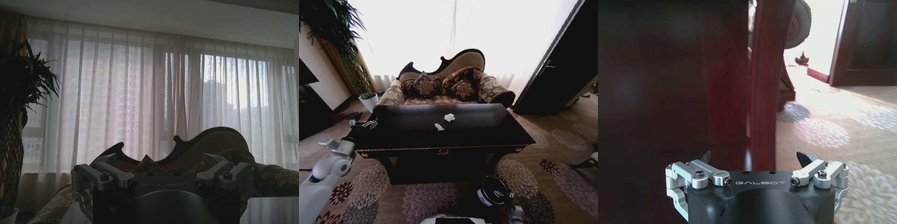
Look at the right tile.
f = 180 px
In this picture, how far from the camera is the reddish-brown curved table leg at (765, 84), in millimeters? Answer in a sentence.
Relative to the camera, the reddish-brown curved table leg at (765, 84) sits at a depth of 407 millimeters.

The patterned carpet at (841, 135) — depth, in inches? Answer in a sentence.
The patterned carpet at (841, 135) has a depth from the camera of 41.4 inches.

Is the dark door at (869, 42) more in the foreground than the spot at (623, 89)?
no

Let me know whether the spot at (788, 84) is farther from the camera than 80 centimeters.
yes

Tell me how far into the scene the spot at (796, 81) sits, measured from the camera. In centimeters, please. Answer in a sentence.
The estimated depth of the spot at (796, 81) from the camera is 203.9 centimeters.

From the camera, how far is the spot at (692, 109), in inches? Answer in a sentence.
The estimated depth of the spot at (692, 109) from the camera is 30.2 inches.

